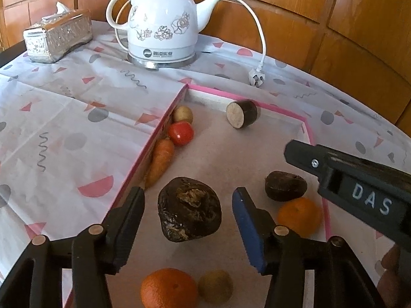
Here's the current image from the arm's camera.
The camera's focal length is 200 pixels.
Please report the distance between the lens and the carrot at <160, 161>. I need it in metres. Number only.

0.19

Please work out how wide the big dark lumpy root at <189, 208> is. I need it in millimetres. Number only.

42

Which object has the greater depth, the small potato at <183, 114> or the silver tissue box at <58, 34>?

silver tissue box

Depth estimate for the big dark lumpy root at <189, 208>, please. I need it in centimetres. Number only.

12

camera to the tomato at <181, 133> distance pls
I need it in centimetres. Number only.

21

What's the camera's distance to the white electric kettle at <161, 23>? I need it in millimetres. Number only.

314

